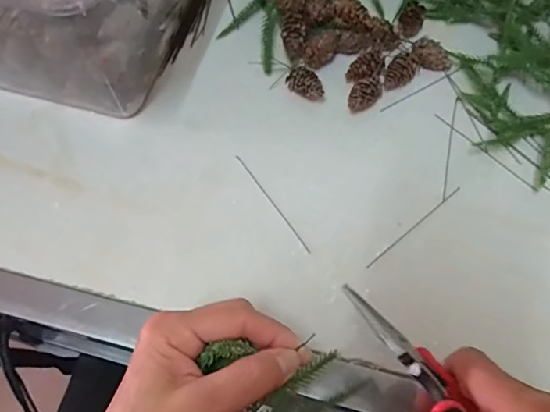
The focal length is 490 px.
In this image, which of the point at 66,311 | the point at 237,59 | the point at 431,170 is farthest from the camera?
the point at 237,59

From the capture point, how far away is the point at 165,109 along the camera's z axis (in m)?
0.419

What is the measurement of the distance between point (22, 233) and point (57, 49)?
14.0 cm

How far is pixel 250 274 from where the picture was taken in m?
0.358

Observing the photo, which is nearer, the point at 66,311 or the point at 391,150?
the point at 66,311

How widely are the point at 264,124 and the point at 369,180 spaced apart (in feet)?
0.327

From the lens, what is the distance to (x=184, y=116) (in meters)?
0.415

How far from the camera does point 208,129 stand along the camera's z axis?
410 millimetres

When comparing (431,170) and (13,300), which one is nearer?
(13,300)

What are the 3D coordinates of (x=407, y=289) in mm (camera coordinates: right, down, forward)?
(94, 59, 346)

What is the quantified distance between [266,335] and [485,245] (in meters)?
0.192

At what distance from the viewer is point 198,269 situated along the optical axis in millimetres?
364

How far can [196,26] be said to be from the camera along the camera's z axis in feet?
1.505

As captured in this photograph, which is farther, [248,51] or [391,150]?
[248,51]

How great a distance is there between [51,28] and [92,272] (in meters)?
0.177

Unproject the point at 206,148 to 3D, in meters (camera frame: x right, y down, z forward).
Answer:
(-0.056, -0.047, 0.404)

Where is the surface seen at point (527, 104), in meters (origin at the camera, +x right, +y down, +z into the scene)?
(0.209, -0.084, 0.404)

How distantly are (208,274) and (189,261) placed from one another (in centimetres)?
1.9

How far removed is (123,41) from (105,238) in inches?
5.83

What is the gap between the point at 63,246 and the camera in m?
0.369

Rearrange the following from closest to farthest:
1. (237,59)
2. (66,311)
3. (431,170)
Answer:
(66,311)
(431,170)
(237,59)

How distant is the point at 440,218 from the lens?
37.2 centimetres

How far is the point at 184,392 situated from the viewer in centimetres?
23.3
